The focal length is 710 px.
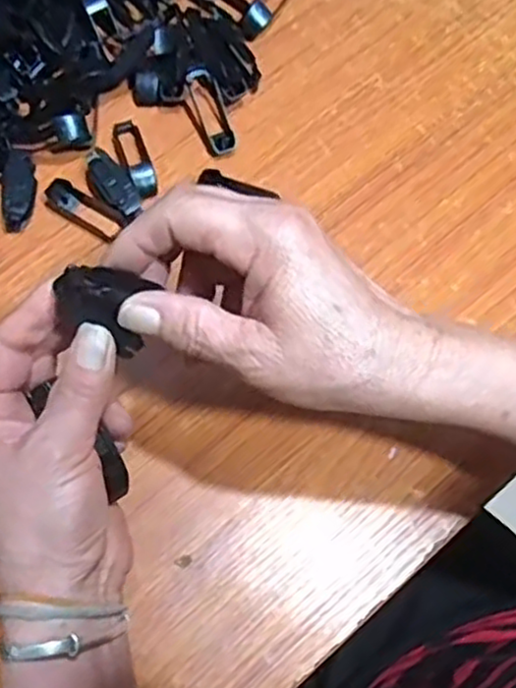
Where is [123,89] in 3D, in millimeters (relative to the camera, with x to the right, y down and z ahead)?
(-88, -162, 484)

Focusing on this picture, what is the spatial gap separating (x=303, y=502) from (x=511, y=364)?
14.1 centimetres

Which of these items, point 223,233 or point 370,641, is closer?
point 223,233

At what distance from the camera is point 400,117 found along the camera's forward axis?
489 mm

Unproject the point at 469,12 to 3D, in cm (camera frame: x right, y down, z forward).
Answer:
(13.9, -21.7, 52.3)

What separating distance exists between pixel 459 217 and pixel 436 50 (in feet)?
0.41

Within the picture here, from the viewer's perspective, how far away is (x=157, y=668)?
34.2 centimetres

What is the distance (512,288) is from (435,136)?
0.372ft

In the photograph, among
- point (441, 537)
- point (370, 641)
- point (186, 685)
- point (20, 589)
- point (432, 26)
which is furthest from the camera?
point (432, 26)

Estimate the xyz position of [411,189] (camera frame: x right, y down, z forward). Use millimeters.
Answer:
(94, -93, 466)

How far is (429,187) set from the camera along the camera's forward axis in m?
0.47

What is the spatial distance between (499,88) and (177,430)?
12.15 inches

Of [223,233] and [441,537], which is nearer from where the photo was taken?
[223,233]

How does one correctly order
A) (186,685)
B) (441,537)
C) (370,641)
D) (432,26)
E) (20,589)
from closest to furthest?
1. (20,589)
2. (186,685)
3. (441,537)
4. (370,641)
5. (432,26)

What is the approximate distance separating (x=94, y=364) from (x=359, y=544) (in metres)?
0.18

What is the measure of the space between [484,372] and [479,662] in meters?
0.16

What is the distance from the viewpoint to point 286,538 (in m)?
0.38

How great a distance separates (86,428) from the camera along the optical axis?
0.952 ft

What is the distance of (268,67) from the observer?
0.49 metres

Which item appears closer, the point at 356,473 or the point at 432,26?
the point at 356,473

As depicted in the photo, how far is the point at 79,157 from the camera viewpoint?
46.0 centimetres

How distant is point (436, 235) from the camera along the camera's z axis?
1.489 feet

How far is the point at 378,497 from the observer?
1.276ft
